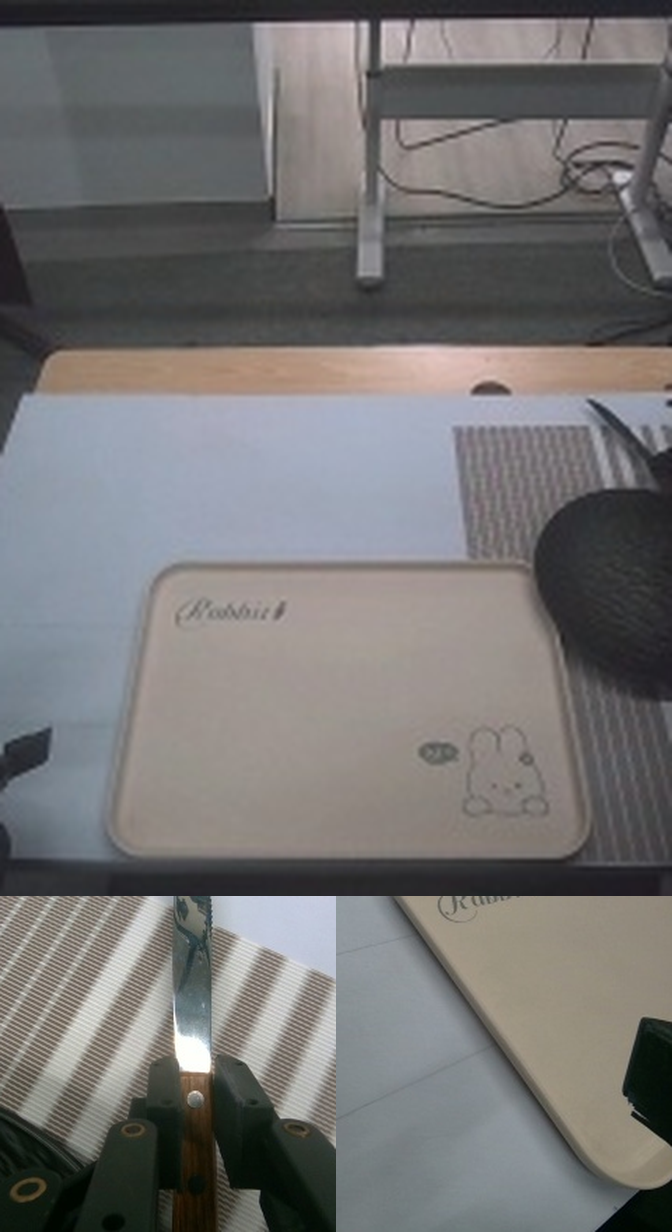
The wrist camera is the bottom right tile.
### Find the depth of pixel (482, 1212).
16.0cm

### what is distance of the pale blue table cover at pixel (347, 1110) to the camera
15.3cm

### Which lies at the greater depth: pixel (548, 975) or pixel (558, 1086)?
pixel (548, 975)

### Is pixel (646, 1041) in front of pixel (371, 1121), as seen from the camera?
yes

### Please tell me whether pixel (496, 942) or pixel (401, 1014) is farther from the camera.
pixel (496, 942)

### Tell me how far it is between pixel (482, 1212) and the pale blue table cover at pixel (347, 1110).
8.0cm

